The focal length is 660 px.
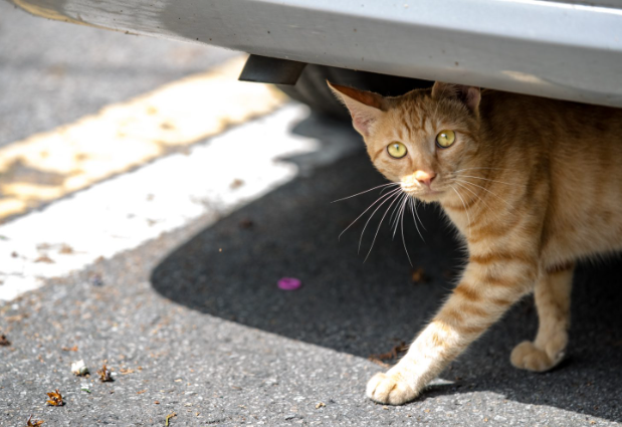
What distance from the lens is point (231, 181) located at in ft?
12.1

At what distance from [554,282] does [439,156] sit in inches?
28.7

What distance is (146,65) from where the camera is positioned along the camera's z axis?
5102mm

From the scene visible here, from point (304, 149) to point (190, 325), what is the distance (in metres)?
1.84

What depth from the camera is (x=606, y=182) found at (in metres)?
2.19

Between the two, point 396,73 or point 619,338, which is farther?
point 619,338

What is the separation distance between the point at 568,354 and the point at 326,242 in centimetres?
124

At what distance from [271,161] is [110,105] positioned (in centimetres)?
130

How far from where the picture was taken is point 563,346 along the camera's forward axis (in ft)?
7.55

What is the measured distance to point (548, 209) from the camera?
2.21 m

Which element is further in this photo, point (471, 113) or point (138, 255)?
point (138, 255)

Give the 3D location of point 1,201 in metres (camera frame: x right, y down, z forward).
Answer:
(-1.54, -0.06, 3.26)

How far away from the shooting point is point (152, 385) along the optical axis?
83.0 inches

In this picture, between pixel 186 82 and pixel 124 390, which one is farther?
pixel 186 82

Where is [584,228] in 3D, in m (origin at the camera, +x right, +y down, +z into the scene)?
(0.94, 0.05, 2.24)

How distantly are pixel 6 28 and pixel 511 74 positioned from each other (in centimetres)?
512

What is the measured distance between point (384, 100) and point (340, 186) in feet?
4.82

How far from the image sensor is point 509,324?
2.62 meters

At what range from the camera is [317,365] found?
2268 millimetres

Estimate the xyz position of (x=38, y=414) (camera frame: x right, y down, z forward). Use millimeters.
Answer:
(-791, 584, 1904)

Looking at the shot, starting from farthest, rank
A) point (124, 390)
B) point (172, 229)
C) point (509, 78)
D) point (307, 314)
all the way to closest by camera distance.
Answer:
point (172, 229) > point (307, 314) > point (124, 390) > point (509, 78)

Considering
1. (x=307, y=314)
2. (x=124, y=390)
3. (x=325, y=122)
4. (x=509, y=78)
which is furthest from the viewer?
(x=325, y=122)

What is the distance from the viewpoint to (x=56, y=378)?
2115mm
